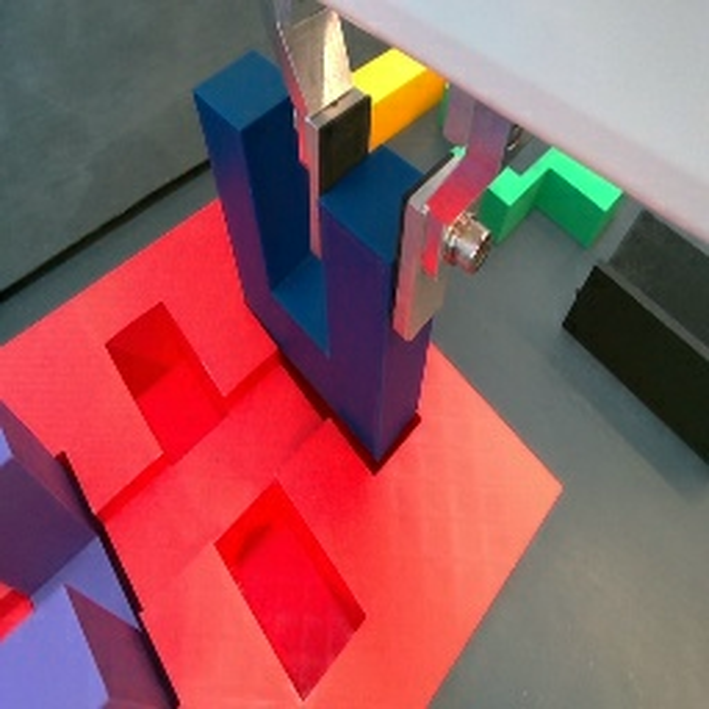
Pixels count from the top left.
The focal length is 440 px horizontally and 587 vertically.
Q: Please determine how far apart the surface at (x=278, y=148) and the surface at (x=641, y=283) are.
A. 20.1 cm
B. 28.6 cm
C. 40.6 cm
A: B. 28.6 cm
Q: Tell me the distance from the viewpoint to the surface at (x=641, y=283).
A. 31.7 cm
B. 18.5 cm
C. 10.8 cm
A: A. 31.7 cm
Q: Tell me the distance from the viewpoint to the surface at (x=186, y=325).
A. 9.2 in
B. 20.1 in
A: A. 9.2 in
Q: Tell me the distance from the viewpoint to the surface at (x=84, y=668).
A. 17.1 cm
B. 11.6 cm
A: B. 11.6 cm
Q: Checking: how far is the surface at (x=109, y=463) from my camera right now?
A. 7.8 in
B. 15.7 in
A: A. 7.8 in
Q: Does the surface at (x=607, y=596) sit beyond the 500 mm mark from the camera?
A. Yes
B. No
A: B. No
